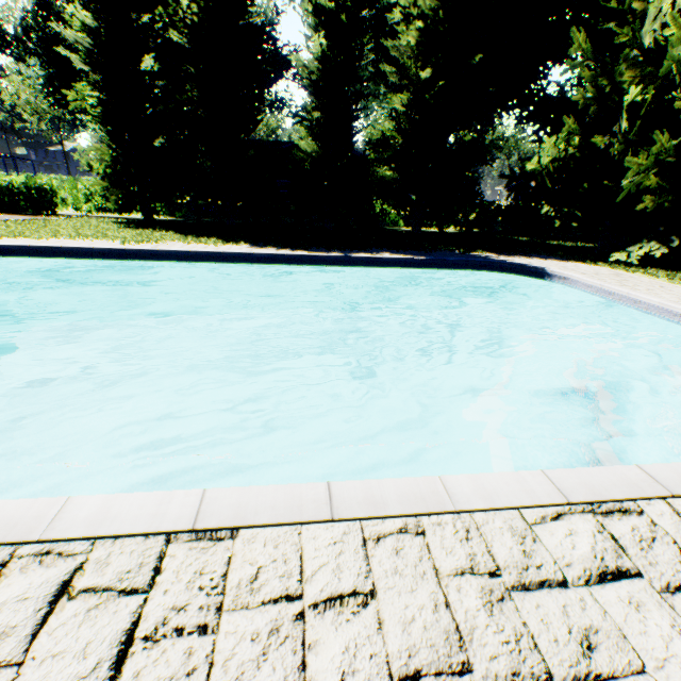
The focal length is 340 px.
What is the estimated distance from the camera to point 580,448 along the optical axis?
566 cm

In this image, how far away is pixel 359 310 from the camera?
40.5ft

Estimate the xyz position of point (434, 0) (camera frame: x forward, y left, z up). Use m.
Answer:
(15.36, -4.25, 15.34)

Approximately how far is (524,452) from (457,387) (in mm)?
2710

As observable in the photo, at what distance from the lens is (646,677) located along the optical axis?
154 centimetres

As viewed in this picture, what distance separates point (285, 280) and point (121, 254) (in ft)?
16.7

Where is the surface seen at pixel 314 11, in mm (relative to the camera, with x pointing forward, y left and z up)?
(15102, 1156, 14606)

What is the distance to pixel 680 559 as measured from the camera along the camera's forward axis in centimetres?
207

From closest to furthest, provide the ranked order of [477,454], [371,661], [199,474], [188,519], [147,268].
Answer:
[371,661] → [188,519] → [199,474] → [477,454] → [147,268]

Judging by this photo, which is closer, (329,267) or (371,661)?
(371,661)

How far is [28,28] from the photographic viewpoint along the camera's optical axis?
82.7 feet

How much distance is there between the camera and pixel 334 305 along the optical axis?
12164 millimetres

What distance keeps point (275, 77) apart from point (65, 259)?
37.1m

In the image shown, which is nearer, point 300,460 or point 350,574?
point 350,574

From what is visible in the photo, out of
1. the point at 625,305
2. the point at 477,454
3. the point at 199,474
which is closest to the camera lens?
the point at 199,474

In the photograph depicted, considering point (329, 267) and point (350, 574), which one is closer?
point (350, 574)

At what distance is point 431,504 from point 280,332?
9.55 m

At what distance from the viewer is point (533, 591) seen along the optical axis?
6.08 ft

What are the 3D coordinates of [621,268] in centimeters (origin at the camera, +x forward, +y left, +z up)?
(1225, -1013, 258)

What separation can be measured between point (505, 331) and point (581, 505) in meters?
9.89

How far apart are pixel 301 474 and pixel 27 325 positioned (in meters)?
11.4

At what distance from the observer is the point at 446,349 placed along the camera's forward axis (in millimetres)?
10117

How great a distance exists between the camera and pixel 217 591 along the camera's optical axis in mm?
1771
